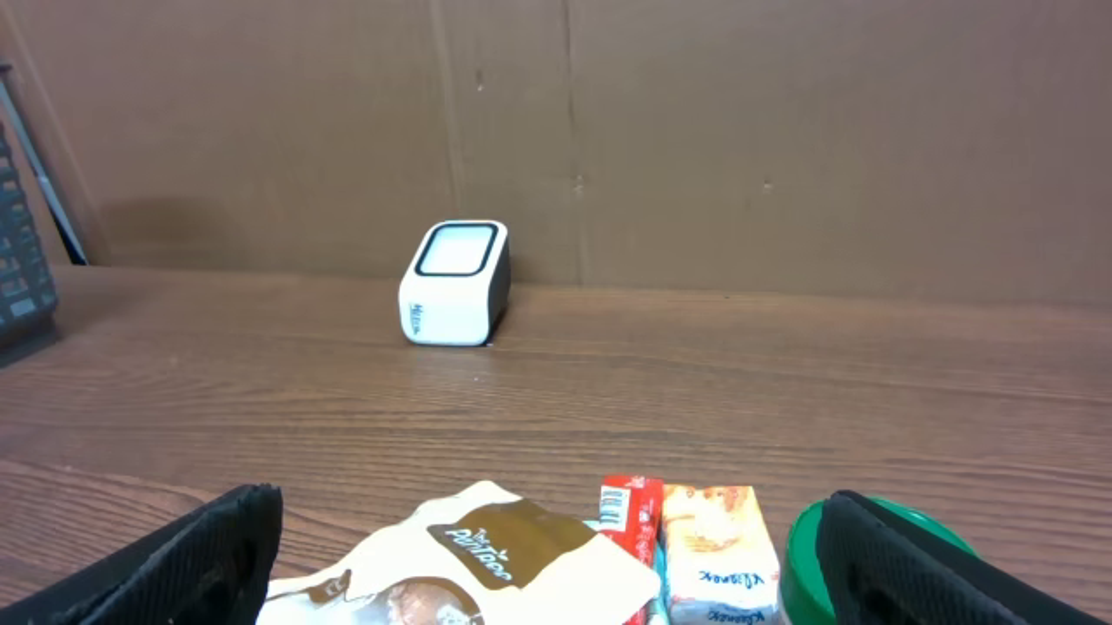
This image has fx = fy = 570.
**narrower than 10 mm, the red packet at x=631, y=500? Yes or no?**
No

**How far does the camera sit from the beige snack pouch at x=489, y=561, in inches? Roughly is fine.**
11 in

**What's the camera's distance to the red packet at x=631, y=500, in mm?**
302 mm

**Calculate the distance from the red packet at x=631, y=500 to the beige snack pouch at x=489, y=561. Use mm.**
82 mm

